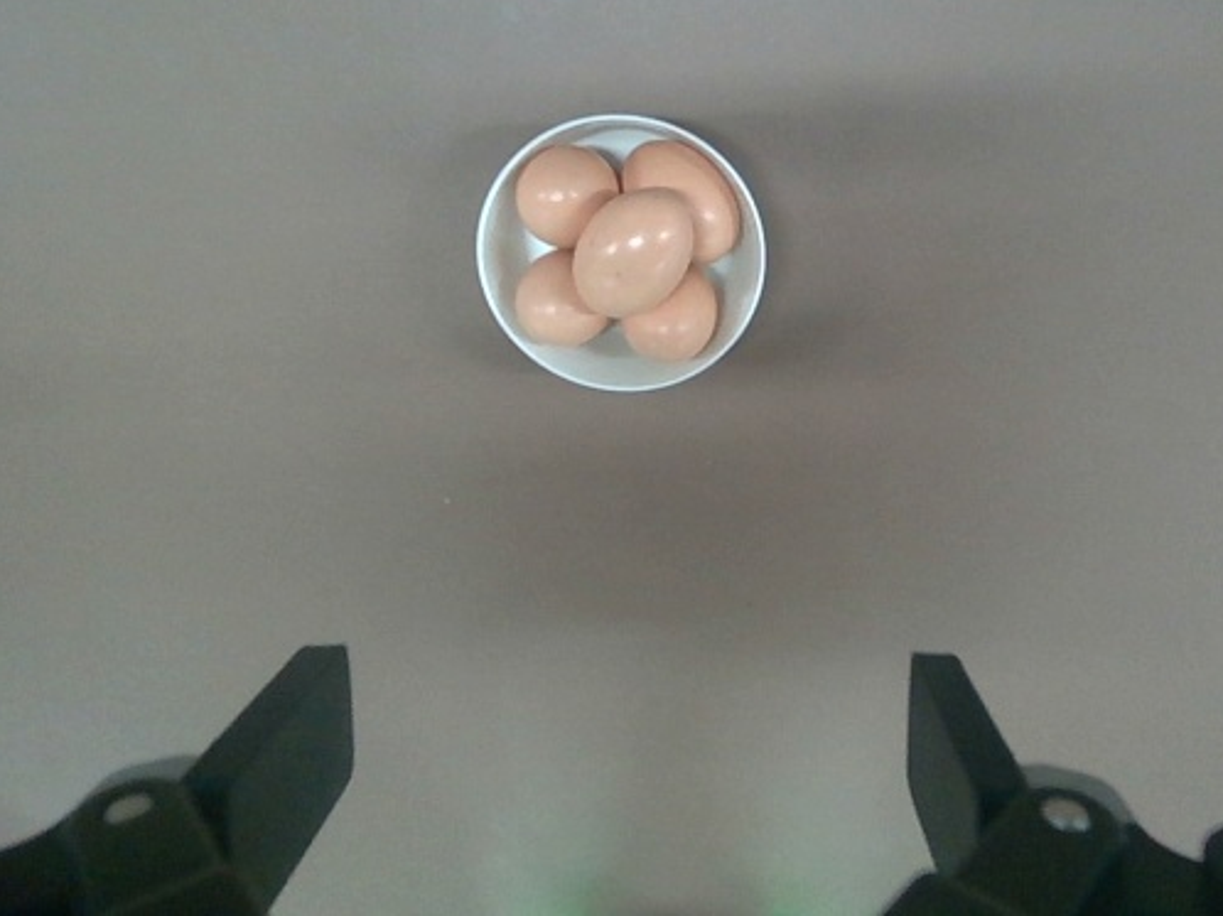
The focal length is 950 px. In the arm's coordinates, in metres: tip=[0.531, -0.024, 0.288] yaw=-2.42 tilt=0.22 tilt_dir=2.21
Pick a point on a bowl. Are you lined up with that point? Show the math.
Bowl: pixel (605, 364)
Going straight down, the gripper lands at: (677, 289)
Gap right in the picture ≈ -0.034 m
Gap up in the picture ≈ -0.041 m
Picture right, in the arm's axes = (cos(yaw), sin(yaw)) = (cos(-2.42), sin(-2.42)) = (-0.751, -0.661)
Picture up, in the arm's axes = (-sin(yaw), cos(yaw)) = (0.661, -0.751)
Move = gap right * picture right + gap up * picture up = -0.034 * (-0.751, -0.661) + (-0.041) * (0.661, -0.751) = (-0.002, 0.053) m
Target = tip + move = (0.531, -0.024) + (-0.002, 0.053) = (0.529, 0.029) m
Length of the move = sqrt((-0.002)^2 + 0.053^2) = 0.053 m
Lined up (within 0.02 m)? 0.053 >= 0.02, so no
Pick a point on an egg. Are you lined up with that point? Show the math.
Egg: pixel (637, 241)
Going straight down, the gripper lands at: (677, 289)
Gap right in the picture ≈ -0.015 m
Gap up in the picture ≈ 0.022 m
Picture right, in the arm's axes = (cos(yaw), sin(yaw)) = (cos(-2.42), sin(-2.42)) = (-0.751, -0.661)
Picture up, in the arm's axes = (-sin(yaw), cos(yaw)) = (0.661, -0.751)
Move = gap right * picture right + gap up * picture up = -0.015 * (-0.751, -0.661) + 0.022 * (0.661, -0.751) = (0.026, -0.007) m
Target = tip + move = (0.531, -0.024) + (0.026, -0.007) = (0.557, -0.031) m
Length of the move = sqrt(0.026^2 + (-0.007)^2) = 0.027 m
Lined up (within 0.02 m)? 0.027 >= 0.02, so no
